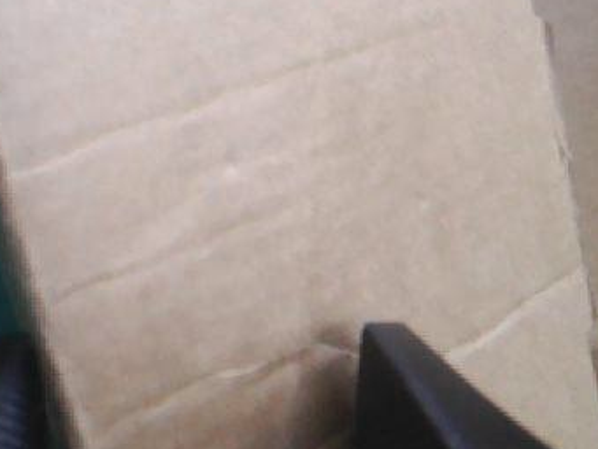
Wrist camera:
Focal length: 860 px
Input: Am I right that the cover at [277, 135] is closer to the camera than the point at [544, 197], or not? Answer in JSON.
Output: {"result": true}
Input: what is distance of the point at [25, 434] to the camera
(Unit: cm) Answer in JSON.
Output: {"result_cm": 10.5}
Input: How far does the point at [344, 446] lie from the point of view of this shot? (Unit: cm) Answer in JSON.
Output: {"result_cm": 13.1}
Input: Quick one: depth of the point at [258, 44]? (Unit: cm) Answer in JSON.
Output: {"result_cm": 12.0}
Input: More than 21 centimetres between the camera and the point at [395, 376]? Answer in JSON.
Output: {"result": false}
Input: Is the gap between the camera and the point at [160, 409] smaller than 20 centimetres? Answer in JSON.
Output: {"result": true}
